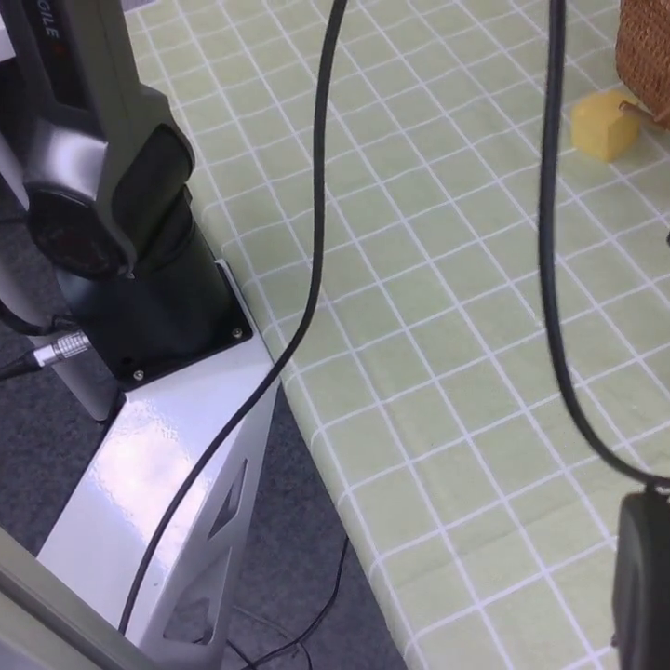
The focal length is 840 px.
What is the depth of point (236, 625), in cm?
125.7
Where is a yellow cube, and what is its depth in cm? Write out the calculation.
Location: (603, 124)
Edge pixels: (605, 91), (605, 161)
Size in the image = 161 − 91 = 70 px
Real size ≈ 5.0 cm
Distance = focal length × real size / size in the image = 840 × 5.0 / 70 = 60.0 cm
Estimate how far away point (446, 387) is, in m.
0.536
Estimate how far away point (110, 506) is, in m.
0.561
